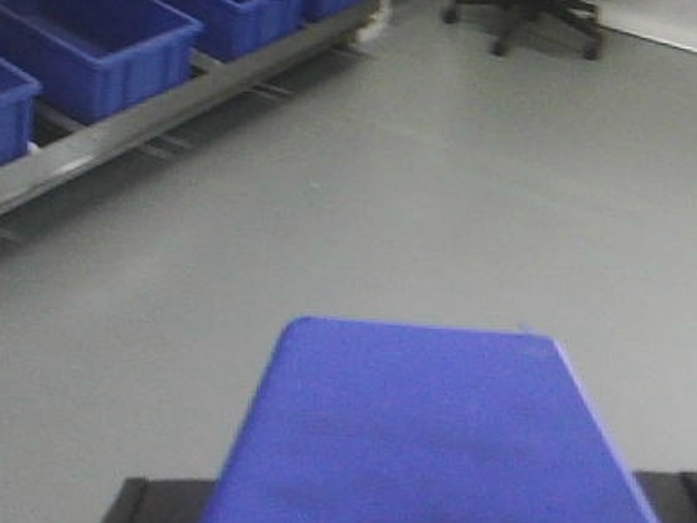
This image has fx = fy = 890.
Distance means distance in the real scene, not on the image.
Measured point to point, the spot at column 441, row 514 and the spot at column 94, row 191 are 2184 mm apart.
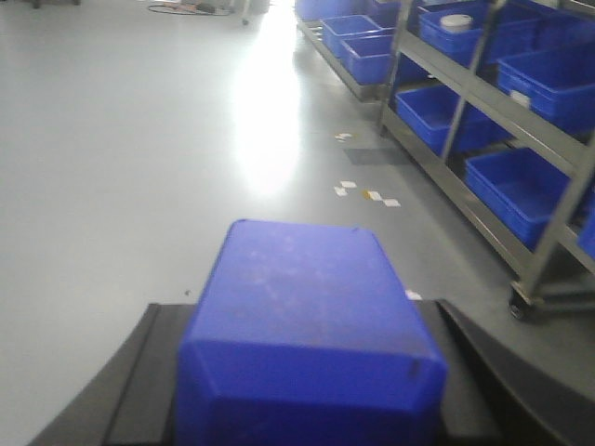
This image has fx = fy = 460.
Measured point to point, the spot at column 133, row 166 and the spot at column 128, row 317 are 881 mm apart.
